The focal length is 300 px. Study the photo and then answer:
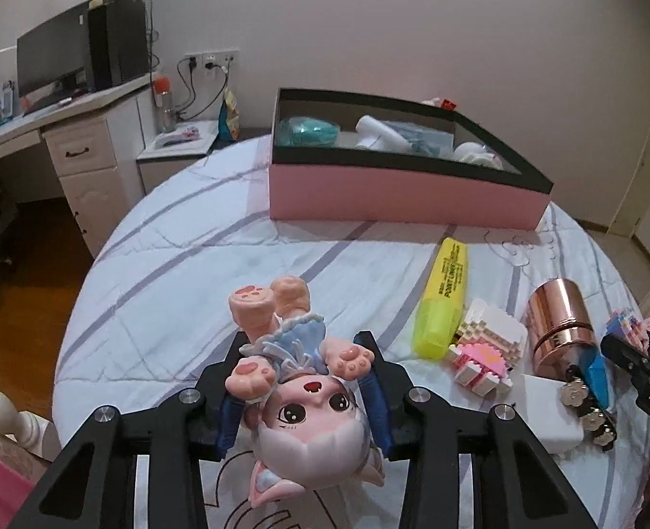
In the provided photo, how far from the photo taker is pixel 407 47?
105.2 cm

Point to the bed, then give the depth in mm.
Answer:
(154,263), 169 mm

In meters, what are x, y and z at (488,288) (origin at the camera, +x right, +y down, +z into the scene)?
(0.118, 0.017, 0.190)

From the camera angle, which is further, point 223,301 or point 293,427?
point 223,301

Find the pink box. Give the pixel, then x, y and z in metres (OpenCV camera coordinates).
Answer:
[404,192], at (0.062, -0.055, 0.219)

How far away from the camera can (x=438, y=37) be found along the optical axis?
3.329 ft

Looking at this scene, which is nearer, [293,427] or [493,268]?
[293,427]

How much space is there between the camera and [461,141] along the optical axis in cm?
38.8

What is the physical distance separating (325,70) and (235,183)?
117.3cm

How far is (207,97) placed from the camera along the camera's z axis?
111.4cm

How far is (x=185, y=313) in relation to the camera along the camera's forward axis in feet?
0.479

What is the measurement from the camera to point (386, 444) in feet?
0.212

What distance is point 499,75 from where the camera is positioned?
1.136m

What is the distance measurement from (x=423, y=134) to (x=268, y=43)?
43.71 inches

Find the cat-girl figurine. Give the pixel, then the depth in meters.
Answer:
(308, 408), 0.078 meters

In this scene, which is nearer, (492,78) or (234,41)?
(234,41)

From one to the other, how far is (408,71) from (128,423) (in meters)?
1.510

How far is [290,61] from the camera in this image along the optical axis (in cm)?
106.8

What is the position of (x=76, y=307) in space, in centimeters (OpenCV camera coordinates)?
(-15.6, 2.8, 13.7)

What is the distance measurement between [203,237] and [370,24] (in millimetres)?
1327
